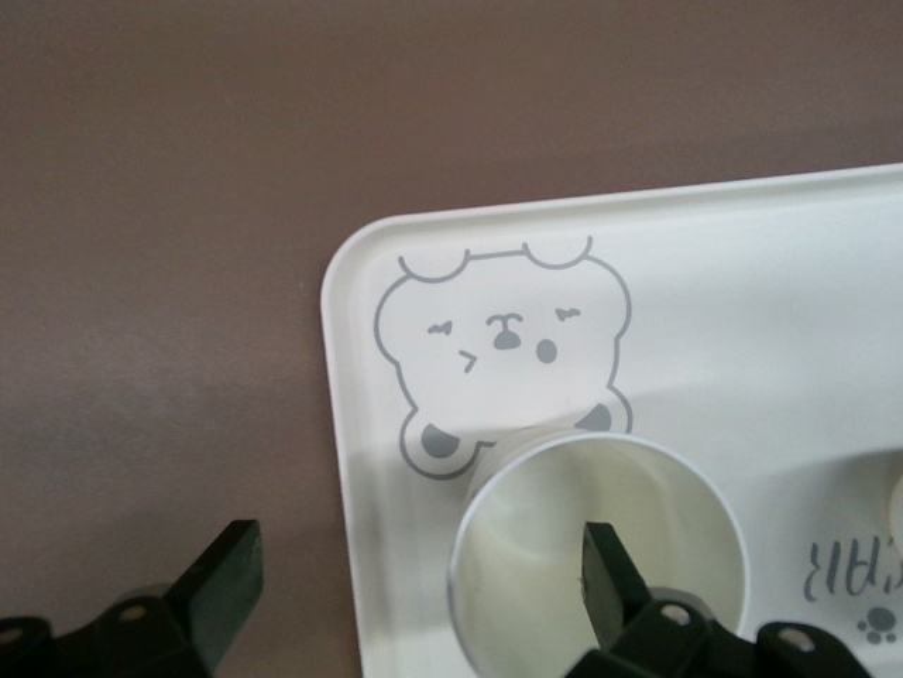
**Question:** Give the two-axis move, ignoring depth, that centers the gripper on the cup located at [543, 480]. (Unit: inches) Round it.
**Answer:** 2 in right, 0 in up

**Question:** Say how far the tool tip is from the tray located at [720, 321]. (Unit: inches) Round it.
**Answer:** approximately 6 in

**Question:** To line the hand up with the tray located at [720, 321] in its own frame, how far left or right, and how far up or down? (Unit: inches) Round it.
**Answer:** 5 in right, 3 in up

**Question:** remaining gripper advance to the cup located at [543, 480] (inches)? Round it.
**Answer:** approximately 2 in

